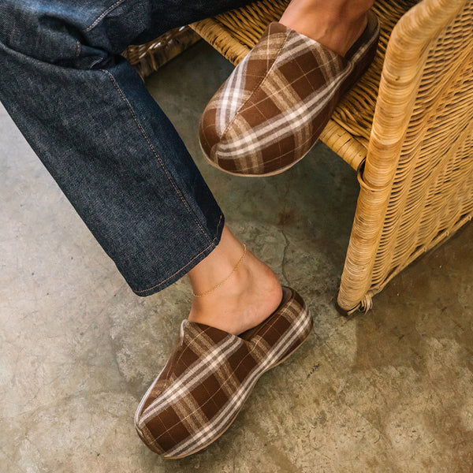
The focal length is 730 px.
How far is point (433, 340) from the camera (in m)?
0.908
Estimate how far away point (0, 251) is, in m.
1.033
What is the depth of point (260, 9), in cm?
80.5
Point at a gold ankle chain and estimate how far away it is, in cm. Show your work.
Position in the image: (226, 278)
Edge pixels: (194, 296), (245, 254)
Span in pixels = √((245 - 194)² + (296 - 254)²) = 66 px
Real span ≈ 7.6 cm
Distance from the camera = focal length × real span / span in pixels = 730 × 7.6 / 66 = 84.1 cm
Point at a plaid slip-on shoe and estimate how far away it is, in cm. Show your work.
Position in the image: (280, 100)
Edge pixels: (209, 162), (376, 16)
Span in pixels = √((376 - 209)² + (162 - 16)²) = 222 px
Real span ≈ 20.8 cm
Distance from the camera = focal length × real span / span in pixels = 730 × 20.8 / 222 = 68.4 cm
